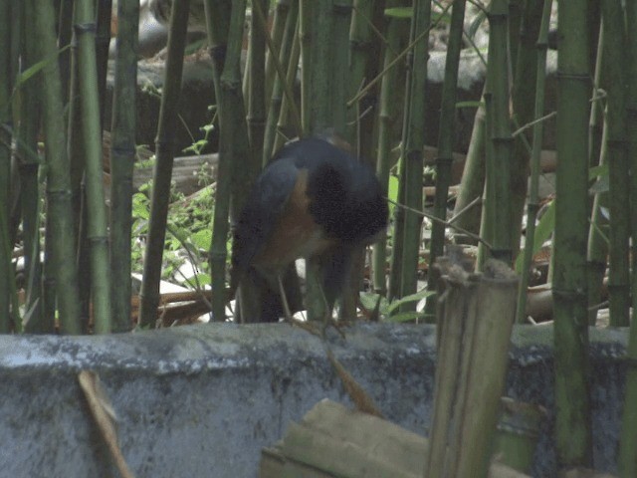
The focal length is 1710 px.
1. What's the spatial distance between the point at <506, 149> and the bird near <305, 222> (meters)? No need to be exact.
approx. 0.24 m
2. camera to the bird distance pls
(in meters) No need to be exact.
approx. 1.26 m
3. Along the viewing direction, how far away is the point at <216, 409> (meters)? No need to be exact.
approx. 0.96 m
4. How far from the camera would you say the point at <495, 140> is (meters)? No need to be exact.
approx. 1.06 m
